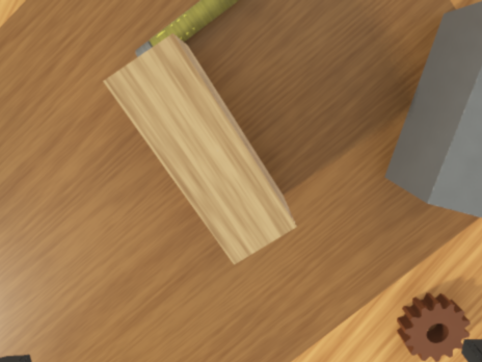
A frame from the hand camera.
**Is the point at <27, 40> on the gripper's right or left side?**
Left for the point at <27, 40>.

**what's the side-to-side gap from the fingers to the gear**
Looks like 12.6 cm right.

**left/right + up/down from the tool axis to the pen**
The offset is 2.8 cm left and 8.0 cm up.

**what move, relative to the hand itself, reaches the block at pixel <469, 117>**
You'd move 9.9 cm right, 3.9 cm up and 10.0 cm forward.

